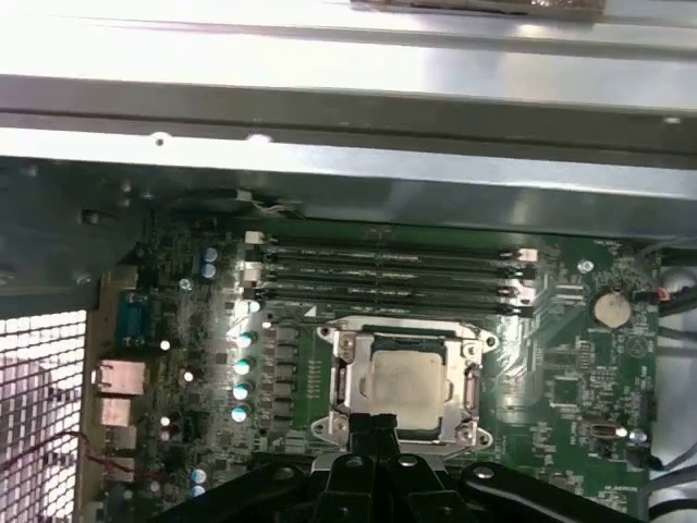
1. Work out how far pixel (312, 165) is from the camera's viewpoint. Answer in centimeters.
About 9.9 cm from the camera.
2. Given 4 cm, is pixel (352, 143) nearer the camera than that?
no
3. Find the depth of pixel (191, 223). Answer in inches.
9.8 in, roughly.
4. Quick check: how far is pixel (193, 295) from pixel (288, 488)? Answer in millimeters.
It comes to 167 mm.
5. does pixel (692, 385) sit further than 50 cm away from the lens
no
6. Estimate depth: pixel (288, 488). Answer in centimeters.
The camera is 10.3 cm from pixel (288, 488).
